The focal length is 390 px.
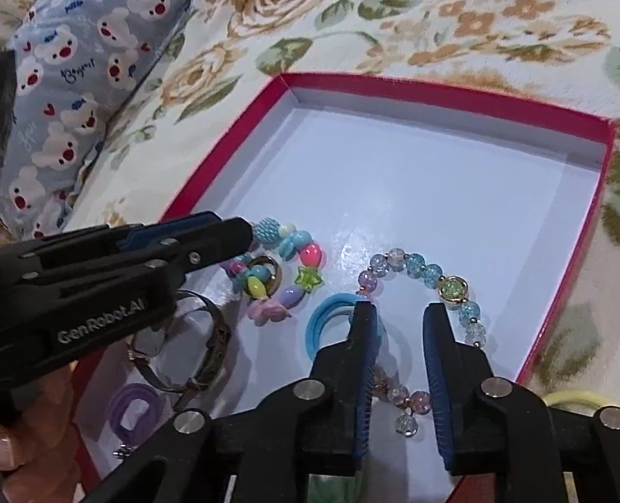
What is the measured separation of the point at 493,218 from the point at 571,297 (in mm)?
48

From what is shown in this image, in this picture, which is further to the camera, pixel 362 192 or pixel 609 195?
pixel 362 192

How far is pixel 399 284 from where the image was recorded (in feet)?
0.53

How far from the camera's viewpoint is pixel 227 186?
0.835 feet

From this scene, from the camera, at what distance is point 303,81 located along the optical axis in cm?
24.3

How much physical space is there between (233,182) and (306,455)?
0.21m

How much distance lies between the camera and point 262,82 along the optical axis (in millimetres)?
355

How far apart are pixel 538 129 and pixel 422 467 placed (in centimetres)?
14.9

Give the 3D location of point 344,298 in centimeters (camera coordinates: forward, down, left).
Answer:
(16.9, 2.0, -1.5)

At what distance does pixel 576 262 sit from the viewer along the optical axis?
10.5 cm

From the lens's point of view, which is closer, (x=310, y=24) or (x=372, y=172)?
(x=372, y=172)

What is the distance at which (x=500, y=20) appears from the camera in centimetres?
22.3

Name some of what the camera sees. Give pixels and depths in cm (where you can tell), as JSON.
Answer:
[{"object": "pastel glass-bead bracelet", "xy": [435, 277]}, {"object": "blue hair tie", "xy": [322, 317]}, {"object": "blue bear-print pillow", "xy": [83, 42], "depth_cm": 46.9}, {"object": "purple hair tie", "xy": [130, 409]}, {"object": "wristwatch", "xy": [190, 348], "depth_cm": 20.8}, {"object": "colourful bead bracelet", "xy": [306, 265]}]

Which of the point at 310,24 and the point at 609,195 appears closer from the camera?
the point at 609,195

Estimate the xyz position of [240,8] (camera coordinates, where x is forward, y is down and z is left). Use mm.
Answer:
(454, -319, 108)

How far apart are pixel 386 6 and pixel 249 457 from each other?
1.203ft

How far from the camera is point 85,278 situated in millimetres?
121

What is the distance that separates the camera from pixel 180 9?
0.55 meters
